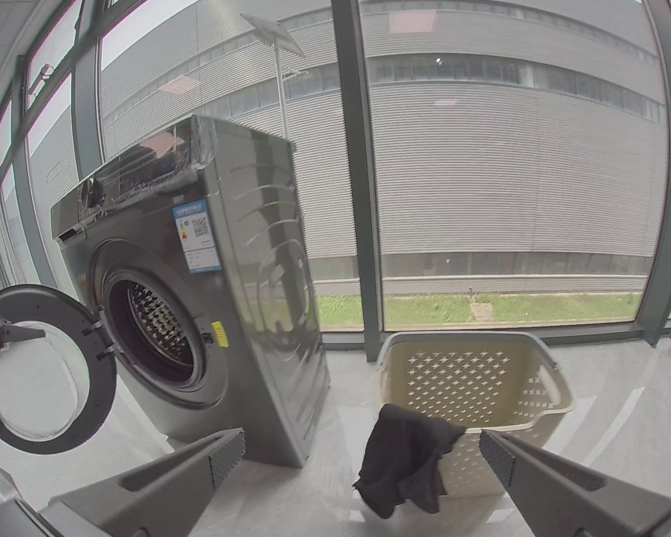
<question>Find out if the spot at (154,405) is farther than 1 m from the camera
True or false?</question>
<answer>False.</answer>
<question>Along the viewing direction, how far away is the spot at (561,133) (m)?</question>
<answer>0.650 m.</answer>
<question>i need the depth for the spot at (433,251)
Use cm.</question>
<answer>91.3 cm.</answer>
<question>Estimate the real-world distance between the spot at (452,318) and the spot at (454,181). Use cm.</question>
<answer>56.3 cm.</answer>
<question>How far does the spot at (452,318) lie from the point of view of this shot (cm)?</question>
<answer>99.7 cm.</answer>
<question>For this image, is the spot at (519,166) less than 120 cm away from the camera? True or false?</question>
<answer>True.</answer>
